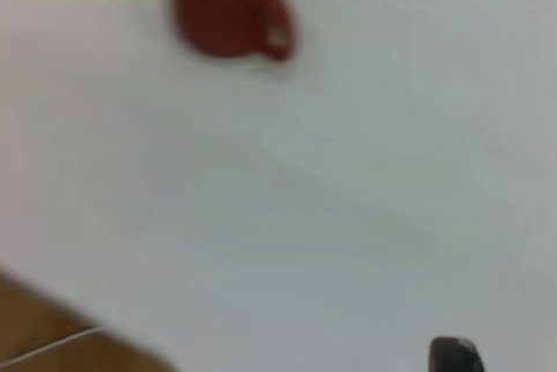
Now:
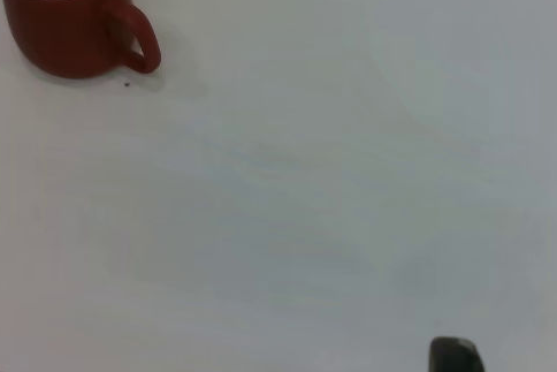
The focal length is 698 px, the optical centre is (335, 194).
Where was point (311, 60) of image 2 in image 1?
[438, 77]
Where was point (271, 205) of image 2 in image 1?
[374, 209]
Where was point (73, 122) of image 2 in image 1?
[206, 97]
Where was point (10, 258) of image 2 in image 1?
[128, 211]
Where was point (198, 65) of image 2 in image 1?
[330, 63]
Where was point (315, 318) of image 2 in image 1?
[398, 327]
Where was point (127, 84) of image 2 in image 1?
[258, 70]
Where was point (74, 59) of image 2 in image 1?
[218, 38]
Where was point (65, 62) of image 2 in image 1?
[210, 40]
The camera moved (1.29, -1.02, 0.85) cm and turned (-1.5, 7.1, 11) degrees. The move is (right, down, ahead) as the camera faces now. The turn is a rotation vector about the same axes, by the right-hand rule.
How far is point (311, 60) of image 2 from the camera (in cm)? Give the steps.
Match in image 1: (438, 77)
Lens distortion: small
Without the rotation = (438, 77) rotated by (1.5, -7.1, -11) degrees = (326, 50)
Shift in x = 326 - 311 = 15 px
Pixels from centre = 326 - 335 = -9 px
Depth = (focal length * move right - pixels from centre * move ahead) / shift = (698 * 1.29 - (-9) * 0.85) / 15 = (900.42 - (-7.65)) / 15 = 908.07 / 15 = 60.5 cm
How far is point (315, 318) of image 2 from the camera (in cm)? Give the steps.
Match in image 1: (398, 327)
Lens distortion: small
Without the rotation = (398, 327) rotated by (1.5, -7.1, -11) degrees = (334, 301)
Shift in x = 334 - 315 = 19 px
Pixels from centre = 334 - 335 = -1 px
Depth = (focal length * move right - pixels from centre * move ahead) / shift = (698 * 1.29 - (-1) * 0.85) / 19 = (900.42 - (-0.85)) / 19 = 901.27 / 19 = 47.4 cm
